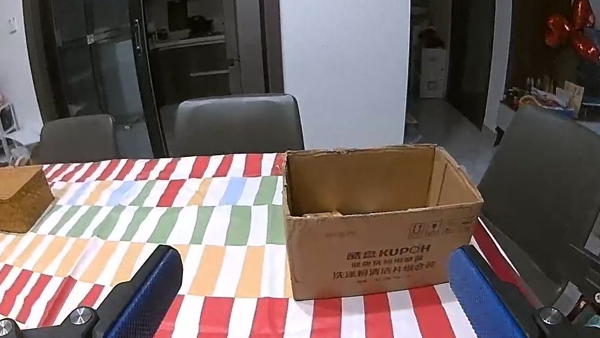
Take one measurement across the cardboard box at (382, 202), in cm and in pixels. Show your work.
True span ≈ 20.1 cm
Opposite edges: (378, 147), (389, 290)
Span in the image = √((389 - 378)² + (290 - 147)²) = 143 px
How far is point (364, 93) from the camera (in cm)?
152.7
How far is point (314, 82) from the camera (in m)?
1.493
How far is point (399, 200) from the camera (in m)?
0.507
